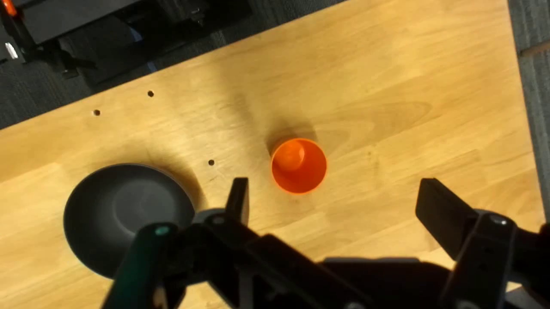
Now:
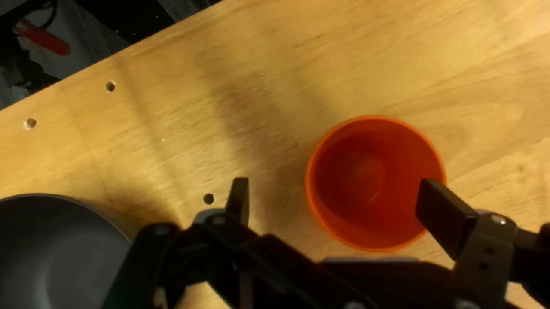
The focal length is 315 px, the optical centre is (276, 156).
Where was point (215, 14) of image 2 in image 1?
[219, 55]
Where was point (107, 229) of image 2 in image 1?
[152, 178]
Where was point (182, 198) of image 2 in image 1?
[196, 162]
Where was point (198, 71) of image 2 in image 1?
[207, 89]
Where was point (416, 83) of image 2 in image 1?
[326, 107]
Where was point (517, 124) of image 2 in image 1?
[370, 132]
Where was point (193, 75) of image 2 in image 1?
[204, 91]
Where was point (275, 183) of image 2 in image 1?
[249, 155]
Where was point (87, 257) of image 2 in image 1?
[139, 193]
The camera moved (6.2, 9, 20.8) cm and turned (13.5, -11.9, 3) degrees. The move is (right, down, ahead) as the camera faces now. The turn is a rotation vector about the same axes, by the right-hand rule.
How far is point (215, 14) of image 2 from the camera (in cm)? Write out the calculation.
Match in image 1: (219, 55)
Lens distortion: small
With the camera's turn undone = (219, 55) rotated by (-13.5, 11.9, -3) degrees = (283, 135)
Parallax in y = 135 − 14 = 121 px
Pixels from centre = 135 − 156 = -21 px
Depth = (focal length × move down − pixels from centre × move ahead) / parallax = (315 × 9 − (-21) × 20.8) / 121 = (2835 − (-436.8)) / 121 = 3271.8 / 121 = 27.0 cm
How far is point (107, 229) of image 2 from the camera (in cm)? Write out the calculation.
Match in image 1: (152, 178)
Lens distortion: small
With the camera's turn undone = (152, 178) rotated by (-13.5, 11.9, -3) degrees = (222, 257)
Parallax in x = 222 − 107 = 115 px
Pixels from centre = 222 − 276 = -54 px
Depth = (focal length × move right − pixels from centre × move ahead) / parallax = (315 × 6.2 − (-54) × 20.8) / 115 = (1953 − (-1123.2)) / 115 = 3076.2 / 115 = 26.7 cm
